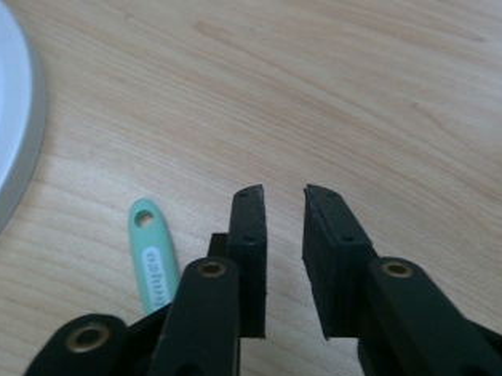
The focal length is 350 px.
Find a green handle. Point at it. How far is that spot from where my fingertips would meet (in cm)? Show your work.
Where the fingertips would meet: at (282, 212), depth ≈ 11.2 cm
Green handle: at (152, 256), depth ≈ 13.5 cm
Ahead = object depth - fingertip depth = 13.5 - 11.2 = 2.3 cm
Right of the fingertips ≈ -4.9 cm
Down from the fingertips ≈ 1.9 cm
Straight-line distance = √(ahead² + right² + down²) = √(2.3² + (-4.9)² + 1.9²) = 5.7 cm
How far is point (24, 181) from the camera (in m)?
0.145
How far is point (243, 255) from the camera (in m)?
0.075
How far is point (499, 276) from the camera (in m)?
0.142
